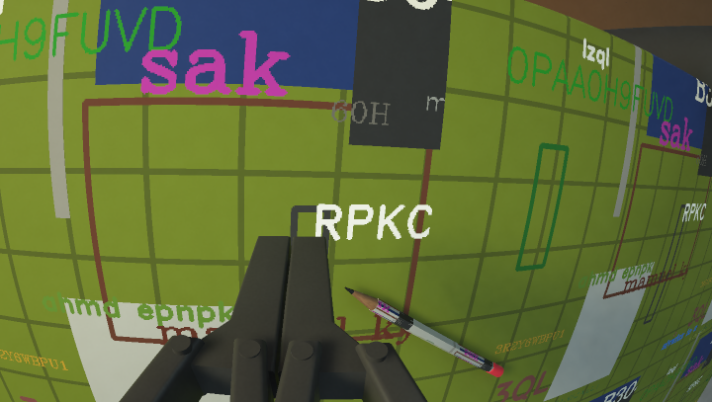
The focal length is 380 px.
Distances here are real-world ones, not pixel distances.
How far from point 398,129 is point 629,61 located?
6.71 inches

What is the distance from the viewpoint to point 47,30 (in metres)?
0.112

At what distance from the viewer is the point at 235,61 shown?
139 millimetres

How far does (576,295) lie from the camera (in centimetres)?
22.9

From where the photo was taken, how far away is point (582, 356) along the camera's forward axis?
10.11 inches

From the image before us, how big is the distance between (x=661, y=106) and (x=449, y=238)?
19.6 cm

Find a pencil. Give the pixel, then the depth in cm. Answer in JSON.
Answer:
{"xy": [425, 333], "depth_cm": 19.1}

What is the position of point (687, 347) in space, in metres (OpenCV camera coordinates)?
(0.448, 0.198, 0.348)

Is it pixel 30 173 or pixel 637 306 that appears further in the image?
pixel 637 306

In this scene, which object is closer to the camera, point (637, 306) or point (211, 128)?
point (211, 128)

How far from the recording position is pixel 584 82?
184 millimetres

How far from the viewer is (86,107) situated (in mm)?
126

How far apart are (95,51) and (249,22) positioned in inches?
2.62

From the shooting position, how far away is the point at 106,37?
121 millimetres

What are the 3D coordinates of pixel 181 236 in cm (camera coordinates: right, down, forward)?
(-7.5, 1.6, 15.2)

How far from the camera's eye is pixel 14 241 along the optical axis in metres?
0.130

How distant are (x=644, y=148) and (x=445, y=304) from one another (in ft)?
0.588
